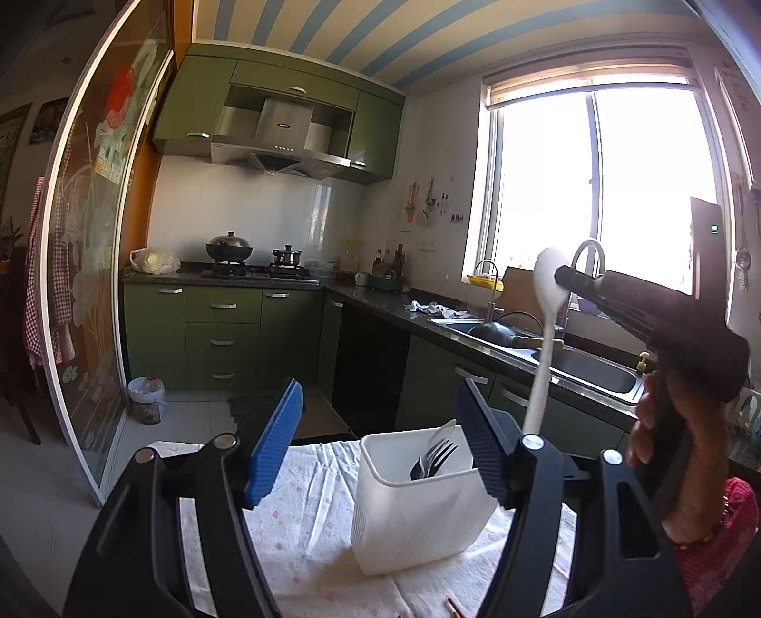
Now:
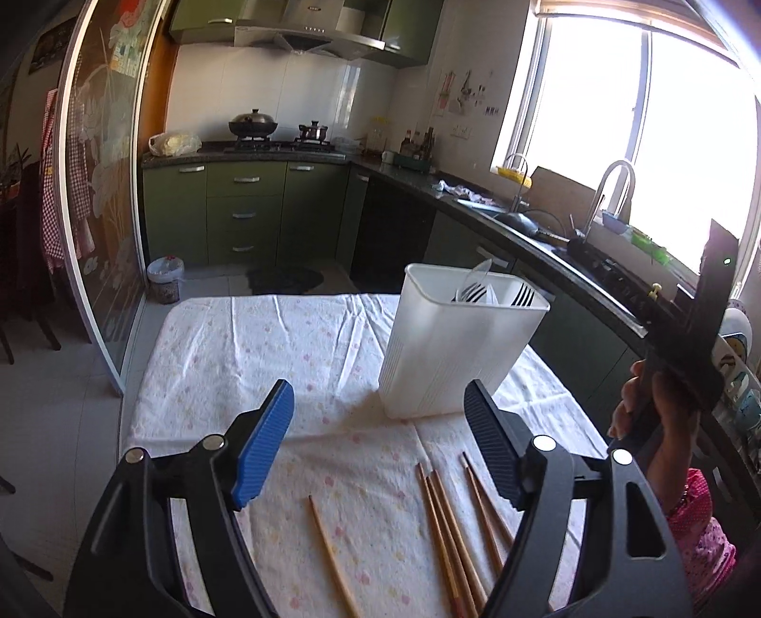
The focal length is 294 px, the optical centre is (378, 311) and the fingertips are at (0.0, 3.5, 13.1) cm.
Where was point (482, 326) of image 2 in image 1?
[446, 496]
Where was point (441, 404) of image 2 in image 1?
[419, 556]
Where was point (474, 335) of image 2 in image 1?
[440, 504]
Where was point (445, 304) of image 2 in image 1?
[401, 484]
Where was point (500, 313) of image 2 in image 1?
[464, 479]
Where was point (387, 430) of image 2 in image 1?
[363, 587]
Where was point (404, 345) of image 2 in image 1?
[367, 519]
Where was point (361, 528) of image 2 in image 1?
out of view
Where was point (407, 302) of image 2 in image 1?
[364, 481]
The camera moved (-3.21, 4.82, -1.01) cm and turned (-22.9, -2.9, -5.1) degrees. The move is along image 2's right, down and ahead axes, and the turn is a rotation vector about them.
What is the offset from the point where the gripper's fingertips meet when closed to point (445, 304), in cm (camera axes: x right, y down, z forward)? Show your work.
In image 1: (401, 484)
Lens distortion: too large to triangulate
Depth by eye ≈ 21.4 cm
Right of the camera ≈ 5.0 cm
Down from the camera ≈ -0.6 cm
Offset = (right, down, depth) - fingertips = (5.0, -0.6, 21.4) - (0.0, 3.5, 13.1) = (5.0, -4.1, 8.3) cm
Is that point where the fingertips would close? no
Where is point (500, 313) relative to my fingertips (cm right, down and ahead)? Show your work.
In image 1: (464, 479)
Lens distortion: too large to triangulate
Depth by eye ≈ 23.3 cm
Right of the camera ≈ 10.3 cm
Down from the camera ≈ 0.1 cm
Offset = (right, down, depth) - fingertips = (10.3, 0.1, 23.3) - (0.0, 3.5, 13.1) = (10.3, -3.4, 10.2) cm
Is that point where the fingertips would close? no
